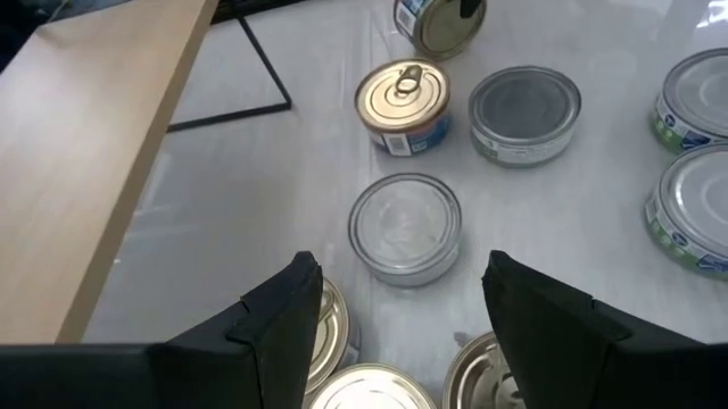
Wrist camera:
Determine the physical width of the silver-lidded tin. Reply in plain English.
That'd be about 0.082 meters.
